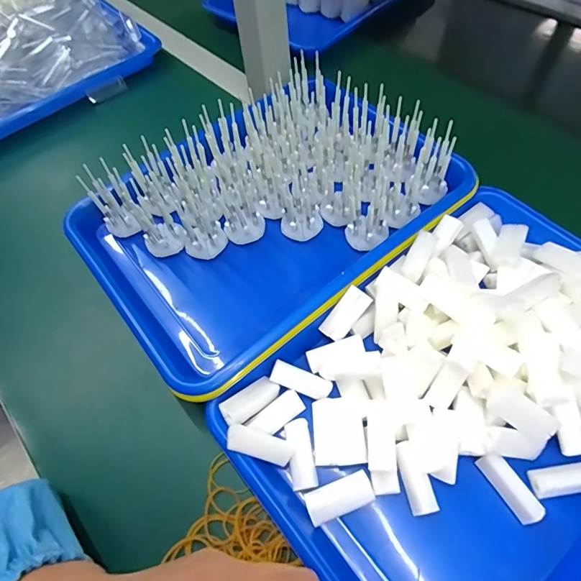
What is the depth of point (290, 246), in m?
0.357
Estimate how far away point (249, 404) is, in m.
0.302
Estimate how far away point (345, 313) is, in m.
0.330
